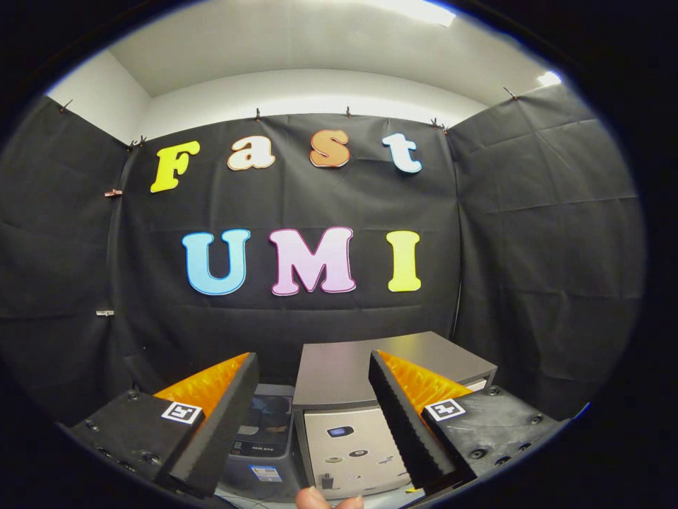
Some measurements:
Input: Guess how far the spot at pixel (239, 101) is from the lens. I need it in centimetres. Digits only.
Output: 104.3
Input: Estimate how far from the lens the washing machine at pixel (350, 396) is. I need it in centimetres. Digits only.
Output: 31.3
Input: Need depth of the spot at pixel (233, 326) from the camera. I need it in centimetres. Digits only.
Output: 87.8
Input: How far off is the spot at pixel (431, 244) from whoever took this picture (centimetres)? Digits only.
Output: 105.1
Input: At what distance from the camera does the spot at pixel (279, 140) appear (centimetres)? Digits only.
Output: 101.7
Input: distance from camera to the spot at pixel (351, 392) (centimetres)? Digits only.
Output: 32.6
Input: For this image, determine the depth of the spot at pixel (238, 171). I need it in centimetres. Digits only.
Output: 96.7
